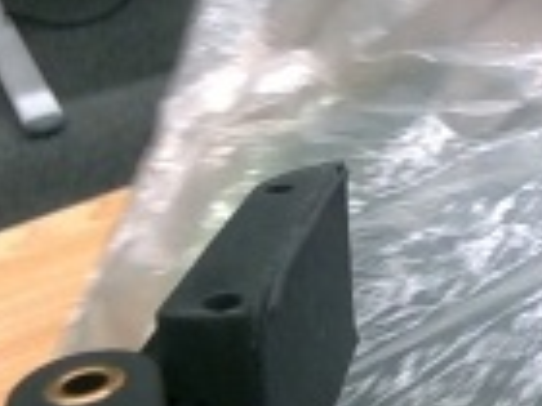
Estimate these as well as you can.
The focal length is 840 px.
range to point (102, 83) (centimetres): 173.9
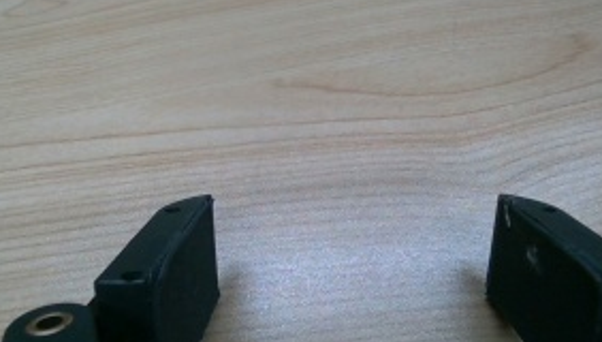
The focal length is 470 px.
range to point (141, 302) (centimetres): 6.5
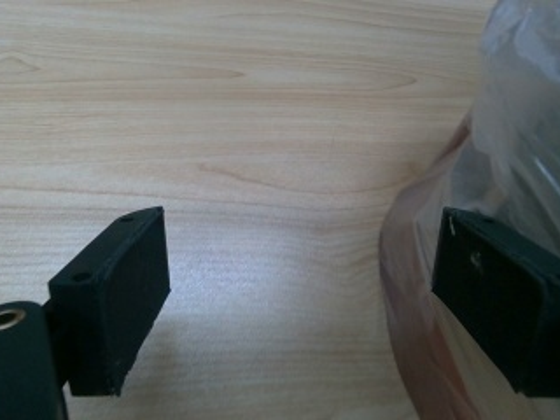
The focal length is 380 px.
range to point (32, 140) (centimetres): 14.1
